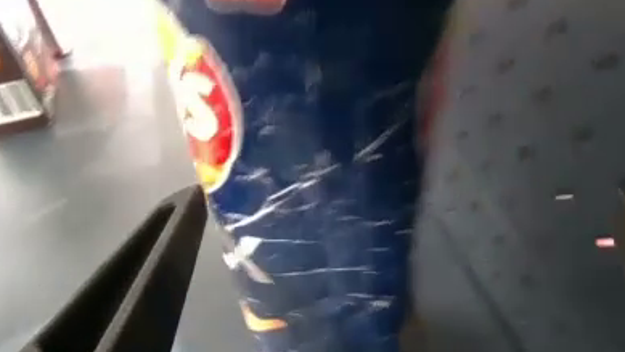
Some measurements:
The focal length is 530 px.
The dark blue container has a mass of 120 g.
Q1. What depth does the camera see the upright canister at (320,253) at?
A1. 124 millimetres

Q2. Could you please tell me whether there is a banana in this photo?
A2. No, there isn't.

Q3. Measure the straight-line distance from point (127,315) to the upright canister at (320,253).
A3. 50 millimetres

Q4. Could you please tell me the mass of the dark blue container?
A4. The dark blue container has a mass of 120 g.

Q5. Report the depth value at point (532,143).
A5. 215 millimetres

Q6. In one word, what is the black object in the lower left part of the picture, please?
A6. Gripper

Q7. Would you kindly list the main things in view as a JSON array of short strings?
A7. ["dark blue container with a red and yellow logo", "black gripper finger", "grey surface", "grey dotted surface", "brownish-red object"]

